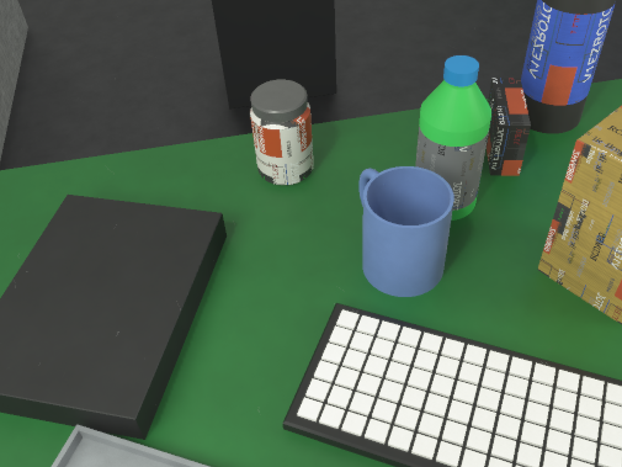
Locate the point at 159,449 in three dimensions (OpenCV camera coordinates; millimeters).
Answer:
(-123, 176, 556)

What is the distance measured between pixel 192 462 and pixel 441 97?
383 mm

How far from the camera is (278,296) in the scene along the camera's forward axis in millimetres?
659

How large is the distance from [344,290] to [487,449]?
0.20 metres

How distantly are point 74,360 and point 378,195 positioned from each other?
0.31m

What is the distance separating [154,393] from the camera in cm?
56.9

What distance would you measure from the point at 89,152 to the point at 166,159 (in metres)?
1.07

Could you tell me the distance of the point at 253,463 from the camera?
0.54 m

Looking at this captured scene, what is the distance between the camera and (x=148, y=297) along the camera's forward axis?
61.9 cm

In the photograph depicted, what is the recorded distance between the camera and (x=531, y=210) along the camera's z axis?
72.1 centimetres

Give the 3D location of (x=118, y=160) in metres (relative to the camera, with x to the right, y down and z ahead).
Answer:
(-0.226, -0.086, 0.810)

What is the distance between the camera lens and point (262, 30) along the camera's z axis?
173.5 centimetres

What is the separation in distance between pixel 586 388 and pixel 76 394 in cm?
41.3

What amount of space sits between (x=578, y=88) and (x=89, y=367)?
1.908 ft

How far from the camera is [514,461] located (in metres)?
0.52

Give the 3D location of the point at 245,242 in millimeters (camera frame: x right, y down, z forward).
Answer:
(-67, 9, 710)

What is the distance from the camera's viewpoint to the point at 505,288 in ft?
2.14

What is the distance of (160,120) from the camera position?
1871mm
